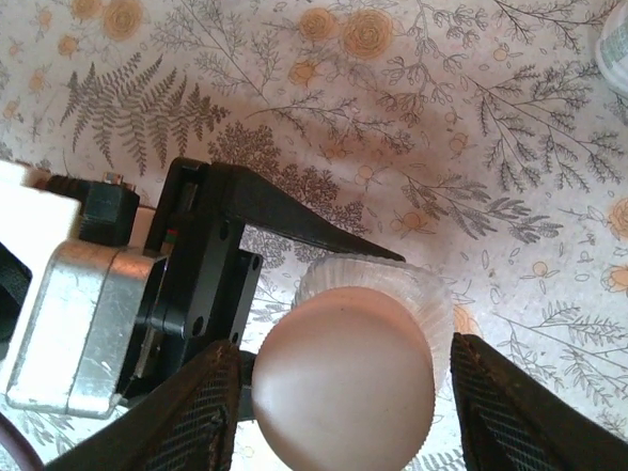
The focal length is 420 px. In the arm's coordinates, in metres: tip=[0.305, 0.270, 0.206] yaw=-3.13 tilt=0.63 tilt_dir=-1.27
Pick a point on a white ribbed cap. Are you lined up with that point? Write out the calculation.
White ribbed cap: at (357, 355)
Going straight down, the gripper lands at: (345, 357)
Offset right in the image ~ 0.004 m
Offset up in the image ~ 0.002 m
Image right, in the arm's axes = (cos(yaw), sin(yaw)) = (cos(-3.13), sin(-3.13)) = (-1.000, -0.012)
Image up, in the arm's axes = (-sin(yaw), cos(yaw)) = (0.012, -1.000)
Move = offset right * image right + offset up * image up = 0.004 * (-1.000, -0.012) + 0.002 * (0.012, -1.000) = (-0.004, -0.002) m
Target = tip + move = (0.305, 0.270) + (-0.004, -0.002) = (0.301, 0.268) m
Length of the move = sqrt((-0.004)**2 + (-0.002)**2) = 0.004 m
Lined up (within 0.02 m)? 0.004 < 0.02, so yes
